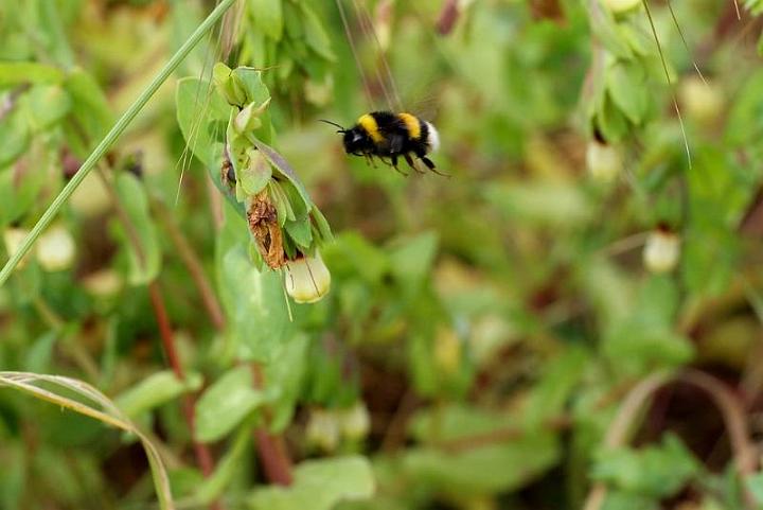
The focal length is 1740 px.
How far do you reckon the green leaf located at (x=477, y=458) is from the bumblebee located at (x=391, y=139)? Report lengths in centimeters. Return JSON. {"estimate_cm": 14.0}
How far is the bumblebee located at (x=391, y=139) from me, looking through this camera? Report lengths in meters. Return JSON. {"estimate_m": 0.302}
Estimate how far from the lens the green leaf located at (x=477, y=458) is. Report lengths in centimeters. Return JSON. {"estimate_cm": 42.2}
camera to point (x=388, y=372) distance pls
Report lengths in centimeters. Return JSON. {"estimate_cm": 47.2}
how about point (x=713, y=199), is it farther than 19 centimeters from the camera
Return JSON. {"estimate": true}
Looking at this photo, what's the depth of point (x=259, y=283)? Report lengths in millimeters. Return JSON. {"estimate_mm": 303}
